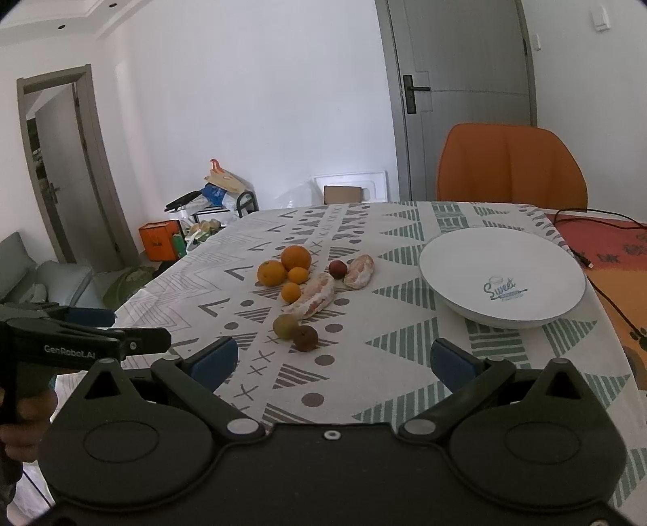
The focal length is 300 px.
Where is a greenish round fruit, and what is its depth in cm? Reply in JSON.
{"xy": [286, 325], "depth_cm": 30.6}
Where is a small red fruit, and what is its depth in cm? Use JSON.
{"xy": [338, 269], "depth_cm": 39.6}
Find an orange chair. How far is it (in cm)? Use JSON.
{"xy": [512, 168], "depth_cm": 74.1}
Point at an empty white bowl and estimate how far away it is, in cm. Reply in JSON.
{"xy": [465, 259], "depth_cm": 36.6}
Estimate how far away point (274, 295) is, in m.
0.390
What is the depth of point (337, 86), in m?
1.565
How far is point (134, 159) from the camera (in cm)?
216.0
